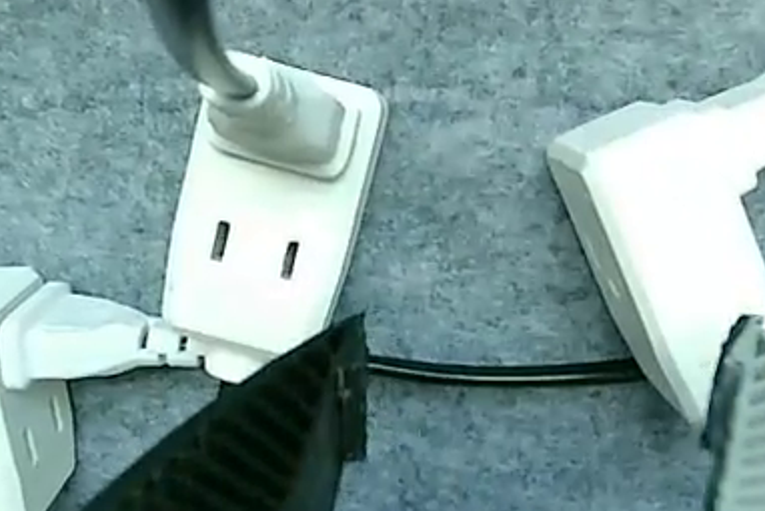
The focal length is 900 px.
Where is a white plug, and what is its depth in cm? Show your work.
Pixel: (283, 159)
Endpoints: (178, 203), (353, 246)
Span in pixels = sqrt((353 - 178)^2 + (246 - 203)^2) = 180 px
Physical span ≈ 2.9 cm
Distance = focal length * physical span / span in pixels = 900 * 2.9 / 180 = 14.5 cm
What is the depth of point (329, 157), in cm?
14.0
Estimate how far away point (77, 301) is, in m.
0.171
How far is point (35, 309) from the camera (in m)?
0.165
